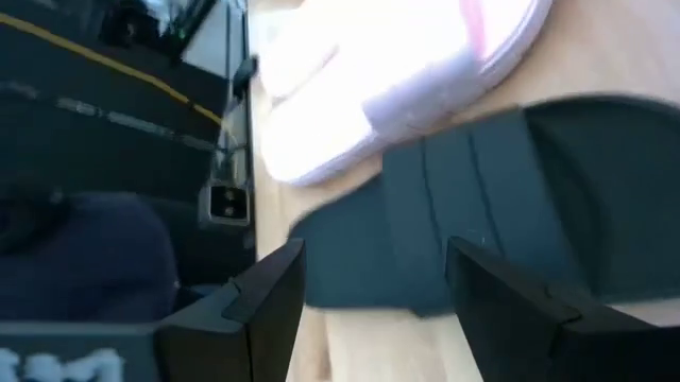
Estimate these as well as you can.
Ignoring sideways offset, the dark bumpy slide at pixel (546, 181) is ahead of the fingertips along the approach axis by 3 cm.
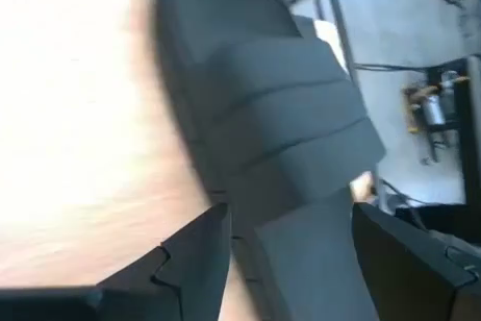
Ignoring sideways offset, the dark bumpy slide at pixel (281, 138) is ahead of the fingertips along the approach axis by 3 cm.
